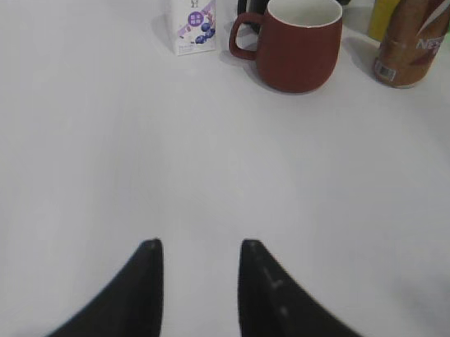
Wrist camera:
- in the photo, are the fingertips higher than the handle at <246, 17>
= no
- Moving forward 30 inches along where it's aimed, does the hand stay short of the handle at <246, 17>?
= no
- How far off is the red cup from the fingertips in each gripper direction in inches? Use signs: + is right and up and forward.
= +4.0, +1.1, +12.7
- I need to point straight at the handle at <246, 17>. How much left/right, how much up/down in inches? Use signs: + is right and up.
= +2.2, +2.4
